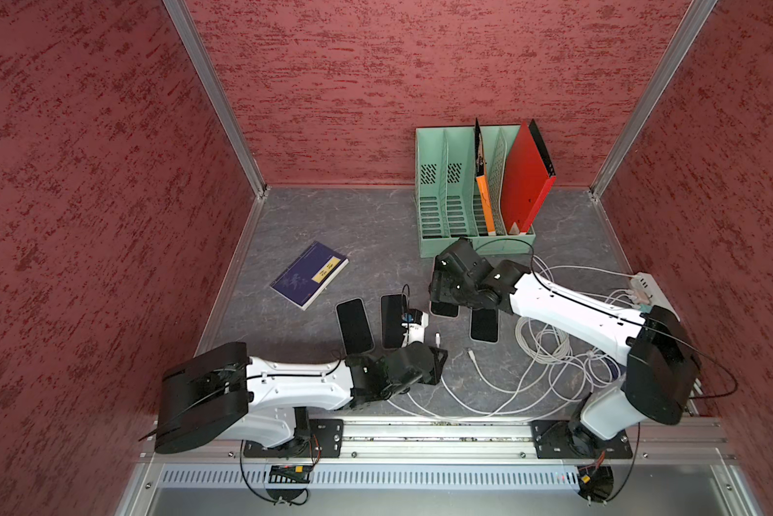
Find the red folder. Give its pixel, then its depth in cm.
(523, 177), 99.9 cm
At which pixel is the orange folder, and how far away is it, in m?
(479, 152), 0.901 m
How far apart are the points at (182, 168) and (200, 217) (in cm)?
13.7
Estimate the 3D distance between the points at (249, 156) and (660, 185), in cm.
122.6
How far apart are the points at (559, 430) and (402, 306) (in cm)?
45.1
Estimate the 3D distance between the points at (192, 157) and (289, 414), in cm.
66.3
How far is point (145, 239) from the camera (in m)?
0.742
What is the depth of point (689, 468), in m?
0.782
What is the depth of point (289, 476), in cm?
73.3
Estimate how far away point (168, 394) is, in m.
0.452
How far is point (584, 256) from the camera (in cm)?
106.2
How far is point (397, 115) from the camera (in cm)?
104.8
